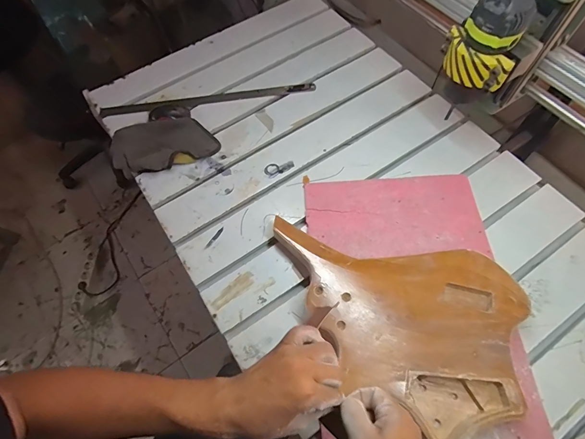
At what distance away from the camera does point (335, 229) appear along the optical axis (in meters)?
0.66

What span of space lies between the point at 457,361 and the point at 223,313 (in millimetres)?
383

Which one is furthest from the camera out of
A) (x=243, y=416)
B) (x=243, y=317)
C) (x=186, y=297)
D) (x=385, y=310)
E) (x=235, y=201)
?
(x=186, y=297)

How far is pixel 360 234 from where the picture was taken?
0.65m

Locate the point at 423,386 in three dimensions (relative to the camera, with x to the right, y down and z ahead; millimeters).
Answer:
(203, 259, 527)

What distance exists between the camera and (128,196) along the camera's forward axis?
1.69 meters

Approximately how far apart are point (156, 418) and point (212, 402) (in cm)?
5.5

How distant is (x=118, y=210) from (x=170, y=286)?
48.8cm

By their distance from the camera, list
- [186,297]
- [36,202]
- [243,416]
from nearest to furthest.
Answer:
[243,416], [186,297], [36,202]

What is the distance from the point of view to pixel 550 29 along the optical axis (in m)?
0.50

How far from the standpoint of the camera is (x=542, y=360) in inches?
21.66

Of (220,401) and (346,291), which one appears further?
(346,291)

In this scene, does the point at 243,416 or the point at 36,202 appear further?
the point at 36,202

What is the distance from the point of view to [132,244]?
1560 millimetres

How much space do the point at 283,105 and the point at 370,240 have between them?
15.52 inches

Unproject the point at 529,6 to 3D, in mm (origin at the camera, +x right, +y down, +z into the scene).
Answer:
(318, -286, 458)

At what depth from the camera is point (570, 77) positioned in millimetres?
553

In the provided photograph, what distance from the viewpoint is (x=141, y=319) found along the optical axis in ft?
4.59

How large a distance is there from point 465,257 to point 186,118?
65.1 cm

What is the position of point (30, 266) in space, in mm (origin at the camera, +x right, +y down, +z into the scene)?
(-1155, 206, 1501)

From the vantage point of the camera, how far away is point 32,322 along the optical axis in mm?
1399

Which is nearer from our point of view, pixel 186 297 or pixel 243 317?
pixel 243 317

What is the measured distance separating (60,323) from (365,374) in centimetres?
138.1
